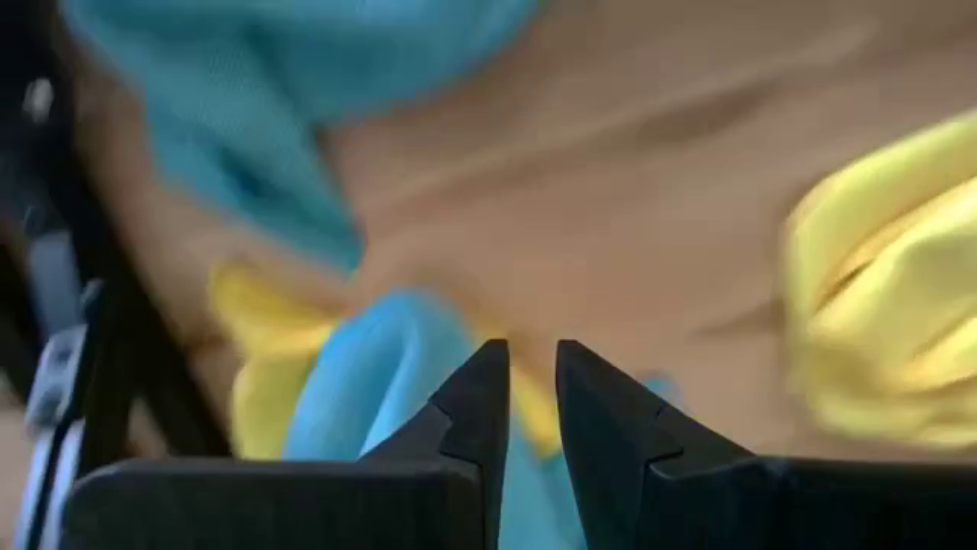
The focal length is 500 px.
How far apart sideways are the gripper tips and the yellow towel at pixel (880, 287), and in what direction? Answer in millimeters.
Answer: 146 mm to the right
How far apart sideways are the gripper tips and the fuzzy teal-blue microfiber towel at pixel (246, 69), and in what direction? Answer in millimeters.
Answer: 102 mm to the left
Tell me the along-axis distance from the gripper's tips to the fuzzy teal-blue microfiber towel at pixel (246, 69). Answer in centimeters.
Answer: 10.1 cm
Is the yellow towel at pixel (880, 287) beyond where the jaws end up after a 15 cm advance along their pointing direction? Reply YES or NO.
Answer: NO
